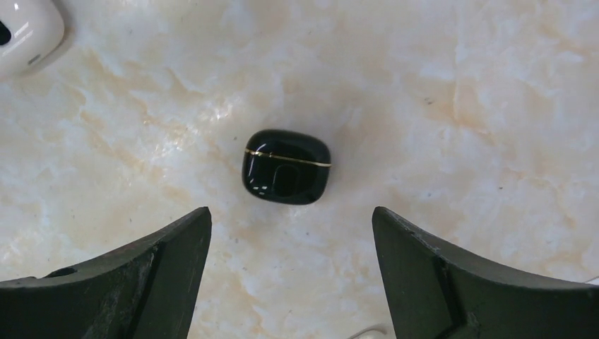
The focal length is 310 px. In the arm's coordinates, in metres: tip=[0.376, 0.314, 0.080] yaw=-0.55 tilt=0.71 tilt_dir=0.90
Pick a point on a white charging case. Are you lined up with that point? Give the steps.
White charging case: pixel (32, 22)
Spot straight below the gripper: (285, 196)
Gap right in the picture ≈ -0.131 m
Gap up in the picture ≈ 0.092 m
Picture right, in the arm's axes = (cos(yaw), sin(yaw)) = (cos(-0.55), sin(-0.55)) = (0.853, -0.523)
Picture up, in the arm's axes = (-sin(yaw), cos(yaw)) = (0.523, 0.853)
Move = gap right × picture right + gap up × picture up = -0.131 × (0.853, -0.523) + 0.092 × (0.523, 0.853) = (-0.064, 0.147) m
New position = tip + move = (0.376, 0.314) + (-0.064, 0.147) = (0.312, 0.461) m
Length of the move = √((-0.064)² + 0.147²) = 0.160 m
Lined up (within 0.02 m)? 0.160 ≥ 0.02, so no
